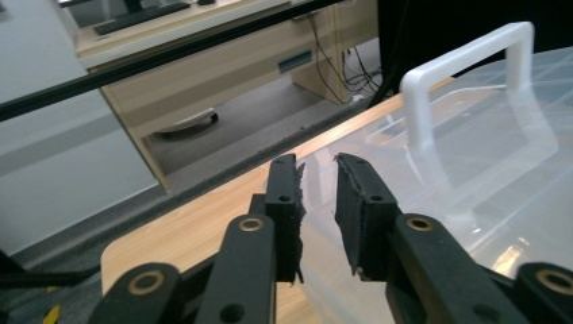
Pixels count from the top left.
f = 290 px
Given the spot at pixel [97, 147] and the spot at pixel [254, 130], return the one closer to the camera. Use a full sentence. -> Of the spot at pixel [97, 147] and the spot at pixel [254, 130], the lower depth value goes to the spot at pixel [97, 147].
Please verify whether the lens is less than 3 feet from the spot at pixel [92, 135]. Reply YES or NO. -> NO
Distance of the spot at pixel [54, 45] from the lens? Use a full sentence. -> From the viewpoint of this photo, the spot at pixel [54, 45] is 3.4 feet away.
